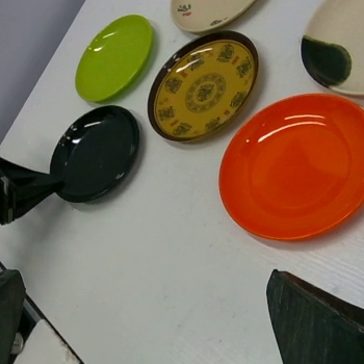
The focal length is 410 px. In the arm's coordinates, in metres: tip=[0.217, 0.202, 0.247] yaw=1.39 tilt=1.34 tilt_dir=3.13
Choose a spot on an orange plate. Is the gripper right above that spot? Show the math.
Orange plate: pixel (301, 164)
Going straight down, the gripper lands at: (323, 350)
Error right in the picture ~ 0.010 m, after correcting for the viewing angle (in raw pixels, the point is left of the landing spot)
Error up in the picture ~ 0.170 m
Picture right, in the arm's axes = (cos(yaw), sin(yaw)) = (cos(1.39), sin(1.39)) = (0.180, 0.984)
Picture up, in the arm's axes = (-sin(yaw), cos(yaw)) = (-0.984, 0.180)
Move = error right * picture right + error up * picture up = 0.010 * (0.180, 0.984) + 0.170 * (-0.984, 0.180) = (-0.165, 0.040) m
Goal = tip + move = (0.217, 0.202) + (-0.165, 0.040) = (0.052, 0.242) m
Length of the move = sqrt((-0.165)**2 + 0.040**2) = 0.170 m
Lined up (within 0.02 m)? 0.170 >= 0.02, so no
